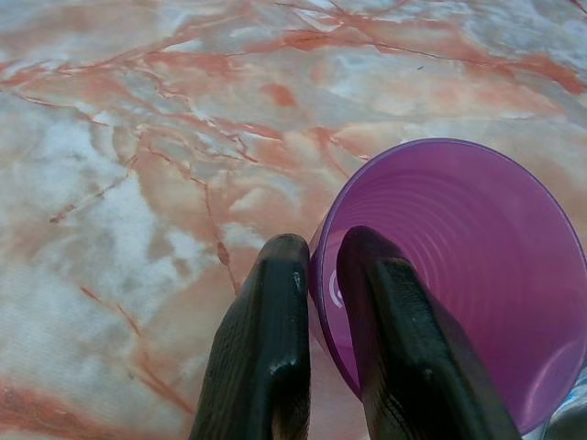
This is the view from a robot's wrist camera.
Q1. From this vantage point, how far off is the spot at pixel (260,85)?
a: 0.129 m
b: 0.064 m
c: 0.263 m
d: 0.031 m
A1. c: 0.263 m

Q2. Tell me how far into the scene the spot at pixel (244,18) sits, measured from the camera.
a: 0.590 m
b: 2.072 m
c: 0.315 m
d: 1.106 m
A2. c: 0.315 m

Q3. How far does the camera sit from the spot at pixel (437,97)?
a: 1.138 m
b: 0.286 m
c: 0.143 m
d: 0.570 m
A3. b: 0.286 m

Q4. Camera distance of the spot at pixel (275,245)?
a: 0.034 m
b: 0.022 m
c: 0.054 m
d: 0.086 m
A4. d: 0.086 m

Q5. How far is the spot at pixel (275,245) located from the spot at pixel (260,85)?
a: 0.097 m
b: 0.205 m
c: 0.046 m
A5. b: 0.205 m

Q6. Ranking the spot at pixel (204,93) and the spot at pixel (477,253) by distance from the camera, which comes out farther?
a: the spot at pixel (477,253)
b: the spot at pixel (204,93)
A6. b: the spot at pixel (204,93)

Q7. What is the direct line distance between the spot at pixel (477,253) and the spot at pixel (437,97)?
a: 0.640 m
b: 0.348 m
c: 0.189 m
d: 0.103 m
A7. c: 0.189 m

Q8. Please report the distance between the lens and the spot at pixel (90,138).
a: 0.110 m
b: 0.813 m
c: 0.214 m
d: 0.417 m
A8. c: 0.214 m

